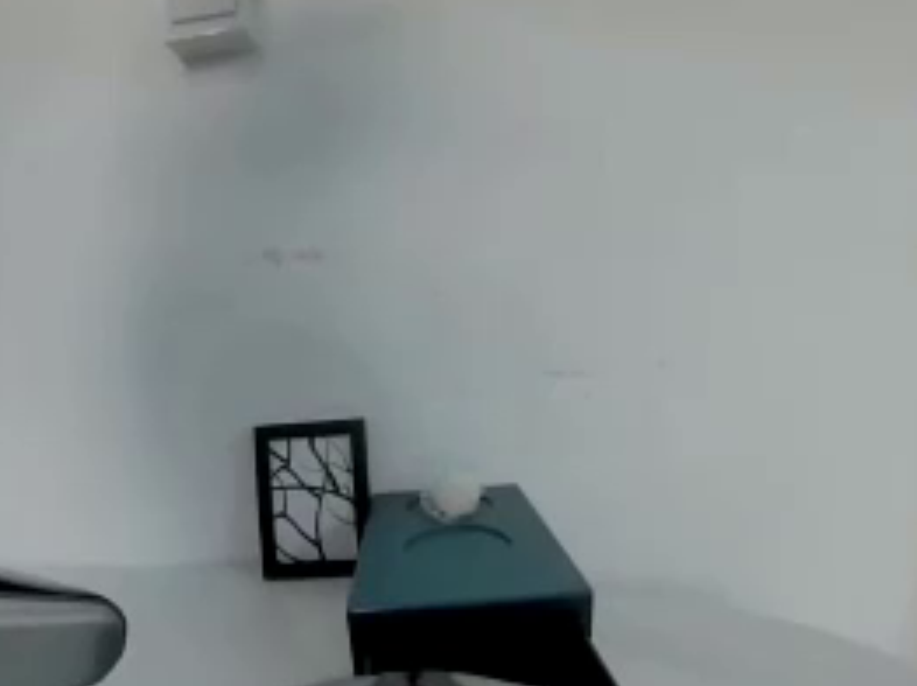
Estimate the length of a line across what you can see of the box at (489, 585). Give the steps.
True span ~ 15.7 cm
Edge pixels: (354, 570), (594, 597)
Span in the image = sqrt((594 - 354)**2 + (597 - 570)**2) = 242 px
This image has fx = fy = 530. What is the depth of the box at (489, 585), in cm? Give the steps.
Depth = focal length * true span / span in the image = 530 * 15.7 / 242 = 34.4 cm
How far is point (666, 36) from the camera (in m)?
0.476
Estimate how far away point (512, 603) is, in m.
0.298
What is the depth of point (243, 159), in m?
0.489
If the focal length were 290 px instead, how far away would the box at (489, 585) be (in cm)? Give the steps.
Depth = focal length * true span / span in the image = 290 * 15.7 / 242 = 18.8 cm
